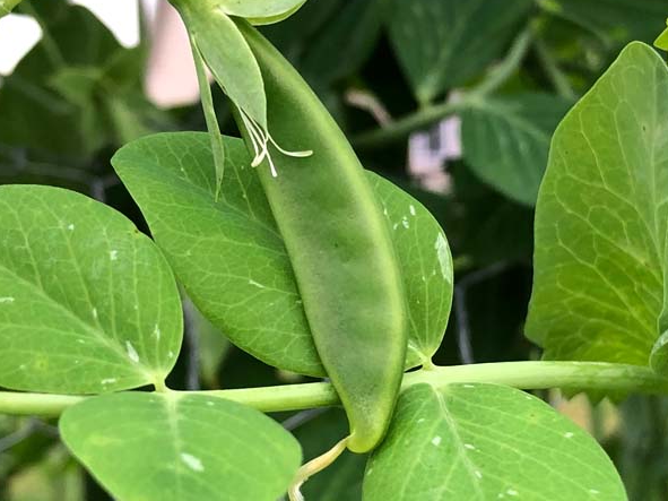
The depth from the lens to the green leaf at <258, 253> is 21 centimeters.
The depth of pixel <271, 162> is 20 centimeters.
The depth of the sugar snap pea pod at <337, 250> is 20 centimeters.
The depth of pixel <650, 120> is 22 centimeters.
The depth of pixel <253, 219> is 21 centimeters.
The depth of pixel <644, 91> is 22 centimeters.
